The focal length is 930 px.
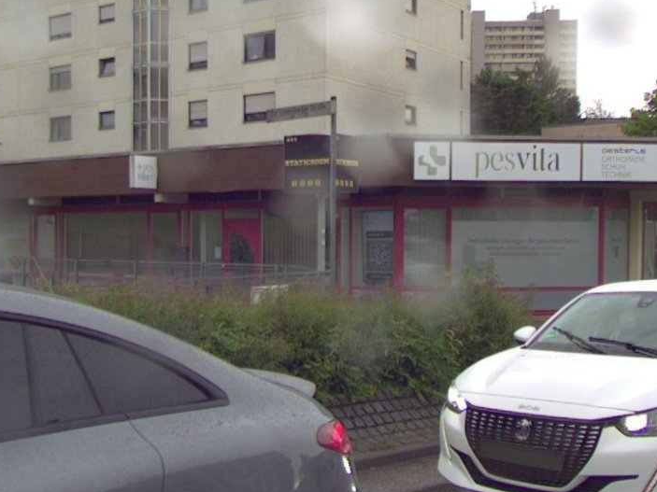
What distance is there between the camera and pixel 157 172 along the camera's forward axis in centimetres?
2406

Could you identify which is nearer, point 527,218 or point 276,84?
point 527,218

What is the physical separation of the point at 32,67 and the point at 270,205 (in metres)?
32.2

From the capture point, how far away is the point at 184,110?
4509 cm

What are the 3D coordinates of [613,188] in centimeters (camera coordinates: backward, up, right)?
(-2320, 132, 672)

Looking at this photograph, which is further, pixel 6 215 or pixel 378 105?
pixel 378 105

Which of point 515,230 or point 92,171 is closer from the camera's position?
point 515,230

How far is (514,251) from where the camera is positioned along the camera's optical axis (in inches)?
885

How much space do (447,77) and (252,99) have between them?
42.4ft

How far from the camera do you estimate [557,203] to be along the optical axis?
75.1 ft

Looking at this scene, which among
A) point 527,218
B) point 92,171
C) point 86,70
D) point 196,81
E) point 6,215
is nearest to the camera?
point 527,218

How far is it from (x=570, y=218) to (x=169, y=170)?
9967 millimetres

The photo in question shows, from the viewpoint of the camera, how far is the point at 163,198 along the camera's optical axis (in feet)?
79.7

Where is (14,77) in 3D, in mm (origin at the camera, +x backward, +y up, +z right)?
(-51767, 9341, -18094)

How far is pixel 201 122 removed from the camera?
4466cm

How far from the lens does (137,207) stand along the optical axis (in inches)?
1031

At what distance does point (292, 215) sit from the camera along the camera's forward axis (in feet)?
77.8

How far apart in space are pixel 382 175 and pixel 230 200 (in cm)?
529

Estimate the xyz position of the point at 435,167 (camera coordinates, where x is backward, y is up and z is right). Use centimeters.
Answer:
(-2064, 164, 225)

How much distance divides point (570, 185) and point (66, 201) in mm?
14520

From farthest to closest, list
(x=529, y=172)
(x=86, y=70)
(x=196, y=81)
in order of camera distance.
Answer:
(x=86, y=70)
(x=196, y=81)
(x=529, y=172)

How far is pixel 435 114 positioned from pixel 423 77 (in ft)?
6.88

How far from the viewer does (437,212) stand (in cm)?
2223
